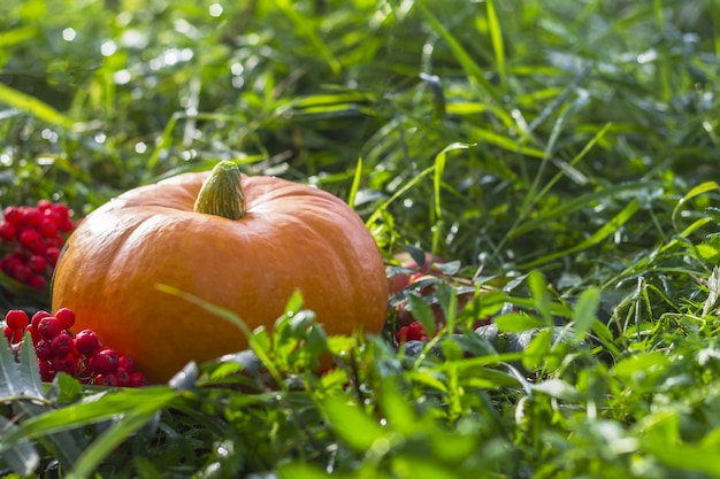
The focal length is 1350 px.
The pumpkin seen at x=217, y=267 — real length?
14.1 cm

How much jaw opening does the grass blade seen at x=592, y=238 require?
0.5 cm

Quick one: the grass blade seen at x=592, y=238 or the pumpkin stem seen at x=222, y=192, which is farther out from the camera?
the grass blade

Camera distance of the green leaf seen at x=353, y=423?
41.2 cm

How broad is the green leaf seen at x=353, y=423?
1.1 cm

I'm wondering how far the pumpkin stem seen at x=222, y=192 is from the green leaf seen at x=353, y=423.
21.3 cm

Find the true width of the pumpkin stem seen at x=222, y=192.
2.0 cm

